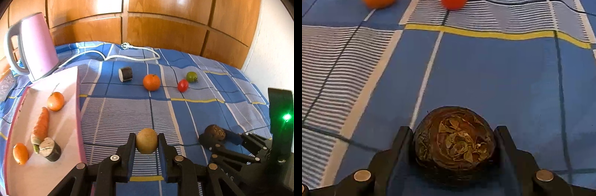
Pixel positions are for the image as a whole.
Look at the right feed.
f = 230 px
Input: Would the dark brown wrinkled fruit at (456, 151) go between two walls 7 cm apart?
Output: Yep
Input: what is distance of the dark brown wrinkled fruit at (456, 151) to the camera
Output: 9.7 cm
